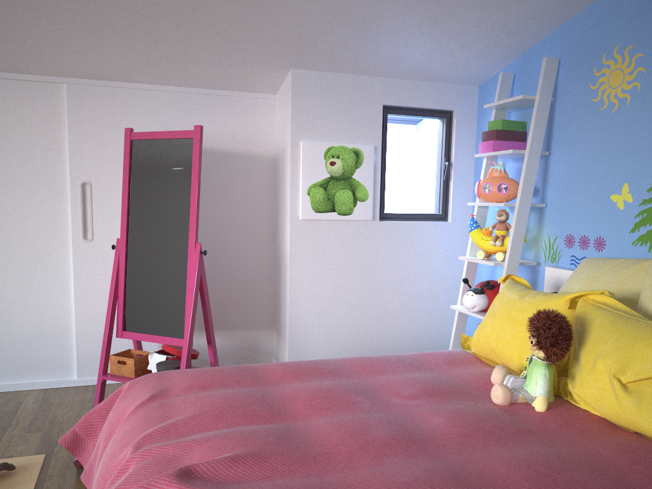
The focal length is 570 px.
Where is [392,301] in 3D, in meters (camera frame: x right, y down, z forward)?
(0.41, 0.36, 3.53)

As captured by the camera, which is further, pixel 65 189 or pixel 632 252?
pixel 65 189

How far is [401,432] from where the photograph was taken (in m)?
1.56

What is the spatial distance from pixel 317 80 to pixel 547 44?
123 centimetres

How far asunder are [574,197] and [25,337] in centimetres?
307

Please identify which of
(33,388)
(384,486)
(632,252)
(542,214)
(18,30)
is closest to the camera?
(384,486)

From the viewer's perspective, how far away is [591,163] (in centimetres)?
271

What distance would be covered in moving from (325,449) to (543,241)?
2.01 meters

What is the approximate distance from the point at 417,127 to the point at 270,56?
1.02 m

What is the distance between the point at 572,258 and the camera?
9.23ft

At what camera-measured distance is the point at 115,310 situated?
3.08 meters

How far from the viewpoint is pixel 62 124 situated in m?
3.23

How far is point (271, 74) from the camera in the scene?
3.29 metres

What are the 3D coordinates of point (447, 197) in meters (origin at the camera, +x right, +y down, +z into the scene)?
(0.77, -0.30, 3.64)

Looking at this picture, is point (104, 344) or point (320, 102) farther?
point (320, 102)

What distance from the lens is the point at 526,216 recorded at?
9.61ft

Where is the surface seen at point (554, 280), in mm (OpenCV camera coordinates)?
(1137, 177, 2813)

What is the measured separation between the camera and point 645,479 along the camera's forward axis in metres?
1.35

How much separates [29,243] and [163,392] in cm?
175

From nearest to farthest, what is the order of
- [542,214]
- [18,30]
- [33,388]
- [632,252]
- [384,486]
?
[384,486]
[632,252]
[18,30]
[542,214]
[33,388]

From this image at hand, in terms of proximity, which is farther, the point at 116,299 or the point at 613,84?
the point at 116,299

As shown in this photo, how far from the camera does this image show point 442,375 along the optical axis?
214 centimetres

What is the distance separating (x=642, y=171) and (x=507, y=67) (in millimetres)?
1179
